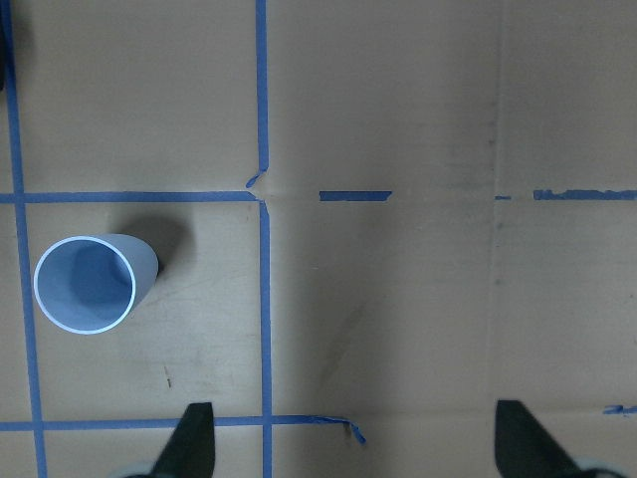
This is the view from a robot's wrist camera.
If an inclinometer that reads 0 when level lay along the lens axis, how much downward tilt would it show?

82 degrees.

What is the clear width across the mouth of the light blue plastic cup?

2.9 in.

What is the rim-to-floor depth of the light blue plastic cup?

4.1 in.

